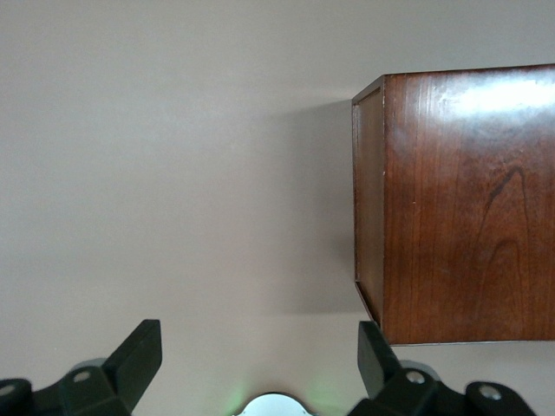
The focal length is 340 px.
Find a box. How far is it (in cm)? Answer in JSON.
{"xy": [460, 199], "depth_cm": 40.4}
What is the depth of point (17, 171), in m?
0.63
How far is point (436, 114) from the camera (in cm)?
38.7
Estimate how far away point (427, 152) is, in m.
0.40
